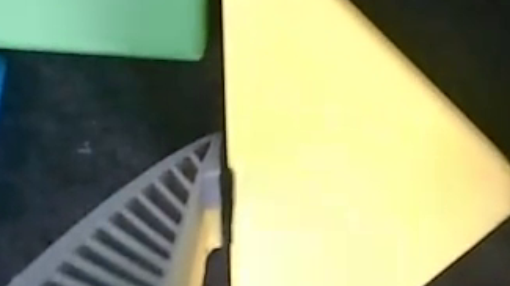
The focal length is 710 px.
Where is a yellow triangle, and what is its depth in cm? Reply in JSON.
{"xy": [333, 165], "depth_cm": 11.0}
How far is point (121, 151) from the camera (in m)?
0.110
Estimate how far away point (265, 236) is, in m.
0.116
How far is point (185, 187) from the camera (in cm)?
10.7
